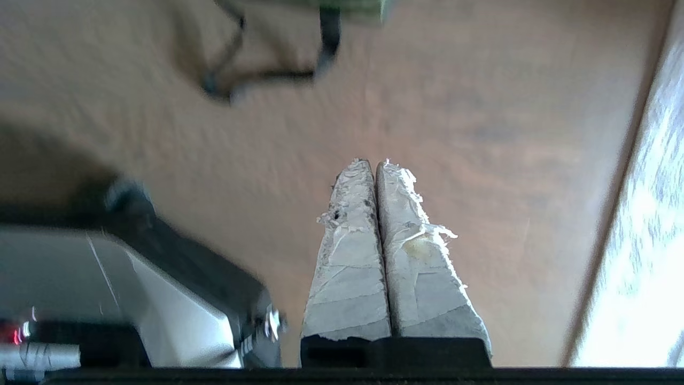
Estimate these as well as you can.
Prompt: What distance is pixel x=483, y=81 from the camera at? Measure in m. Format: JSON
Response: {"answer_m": 0.553}

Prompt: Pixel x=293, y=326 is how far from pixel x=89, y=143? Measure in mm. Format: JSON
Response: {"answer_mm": 475}

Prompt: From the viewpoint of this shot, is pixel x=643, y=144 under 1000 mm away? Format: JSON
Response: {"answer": true}

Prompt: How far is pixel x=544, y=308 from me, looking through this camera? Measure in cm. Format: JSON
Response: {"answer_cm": 66.0}

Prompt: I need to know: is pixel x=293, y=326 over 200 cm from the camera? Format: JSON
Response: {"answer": false}

